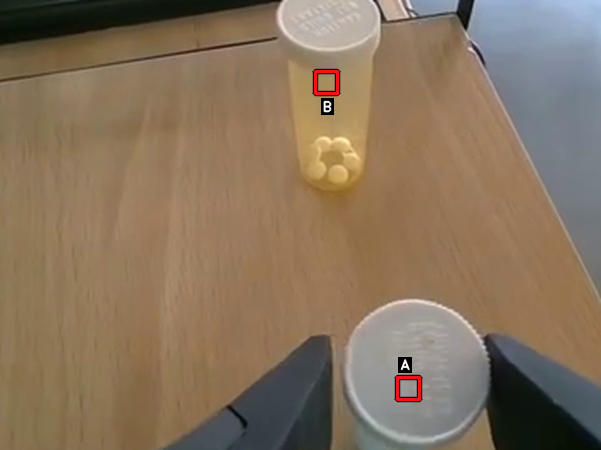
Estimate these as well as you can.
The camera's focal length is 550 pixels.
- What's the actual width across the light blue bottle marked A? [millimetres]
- About 26 mm.
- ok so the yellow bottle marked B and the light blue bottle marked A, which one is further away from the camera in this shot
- Farther: the yellow bottle
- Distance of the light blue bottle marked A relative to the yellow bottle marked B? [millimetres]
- roughly 88 mm
